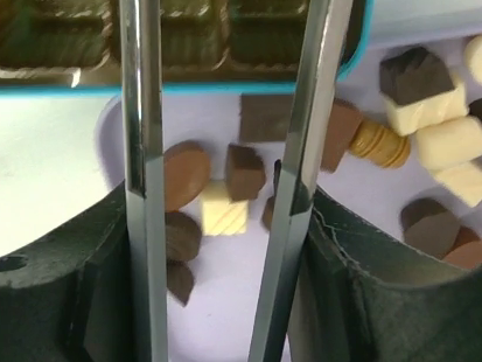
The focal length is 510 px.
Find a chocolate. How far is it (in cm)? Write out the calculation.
Pixel: (416, 79)
Opposite edges: (380, 86), (445, 64)
Size in the image = √((445 - 380)² + (86 - 64)²) = 69 px
True size ≈ 3.0 cm
Distance = focal length · true size / size in the image = 510 · 3.0 / 69 = 22.2 cm
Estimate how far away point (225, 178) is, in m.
0.258
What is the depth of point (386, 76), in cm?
23.1
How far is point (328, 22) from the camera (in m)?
0.082
